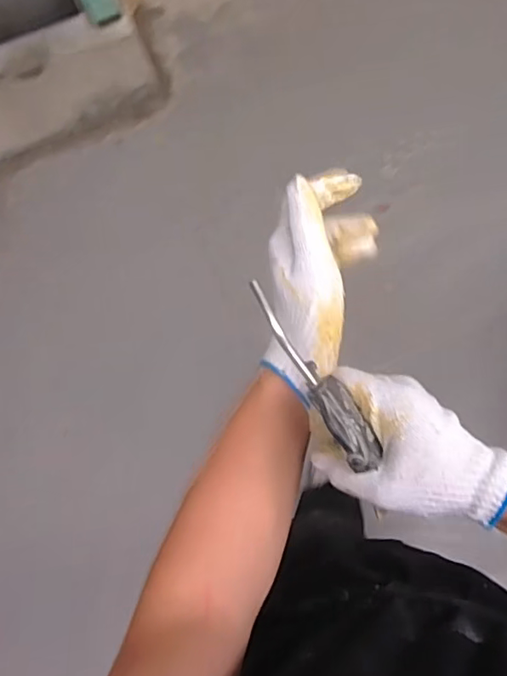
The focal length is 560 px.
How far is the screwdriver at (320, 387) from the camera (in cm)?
35.4
